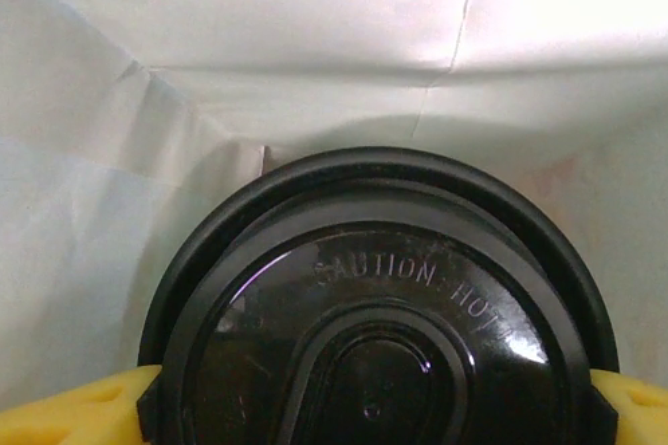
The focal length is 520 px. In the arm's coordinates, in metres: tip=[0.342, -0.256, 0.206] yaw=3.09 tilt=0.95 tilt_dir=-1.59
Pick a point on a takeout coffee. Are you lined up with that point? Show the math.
Takeout coffee: pixel (372, 357)
Spot straight below the gripper: (371, 400)
Error right in the image ≈ 0.001 m
Error up in the image ≈ 0.004 m
Image right, in the arm's axes = (cos(yaw), sin(yaw)) = (cos(3.09), sin(3.09)) = (-0.999, 0.052)
Image up, in the arm's axes = (-sin(yaw), cos(yaw)) = (-0.052, -0.999)
Move = error right * image right + error up * image up = 0.001 * (-0.999, 0.052) + 0.004 * (-0.052, -0.999) = (-0.001, -0.004) m
Goal = tip + move = (0.342, -0.256) + (-0.001, -0.004) = (0.341, -0.260) m
Distance to move = sqrt((-0.001)^2 + (-0.004)^2) = 0.004 m
Lined up (within 0.02 m)? 0.004 < 0.02, so yes
